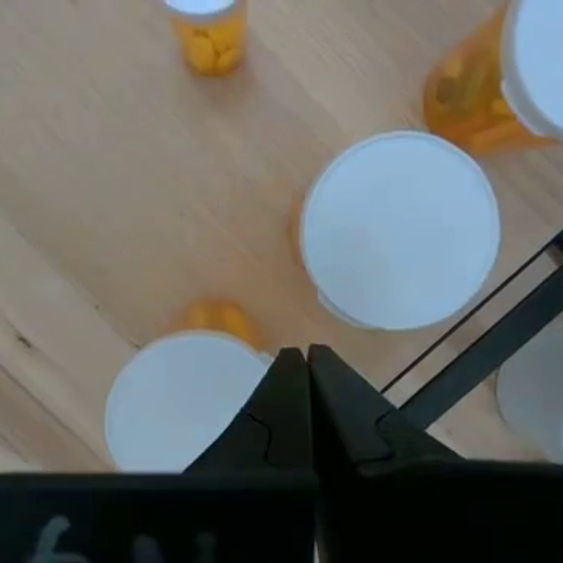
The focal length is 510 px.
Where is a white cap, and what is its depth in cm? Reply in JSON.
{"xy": [401, 216], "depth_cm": 11.0}
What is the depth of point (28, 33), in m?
0.168
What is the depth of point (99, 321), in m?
0.333
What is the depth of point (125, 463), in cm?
12.1
